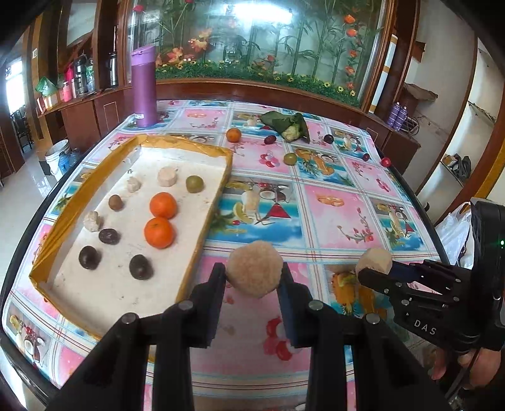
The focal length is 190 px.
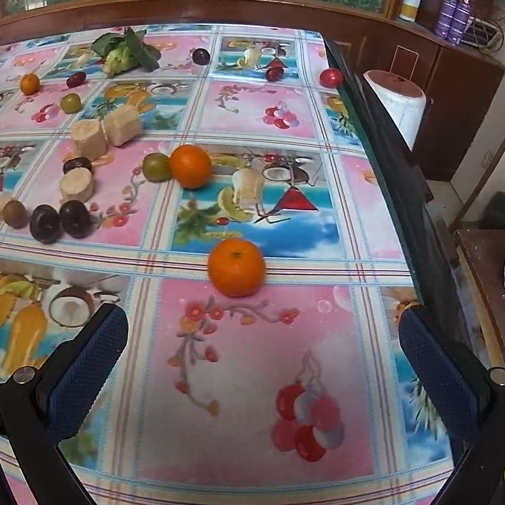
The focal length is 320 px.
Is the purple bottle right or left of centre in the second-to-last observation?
left
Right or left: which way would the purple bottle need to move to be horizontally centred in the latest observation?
left
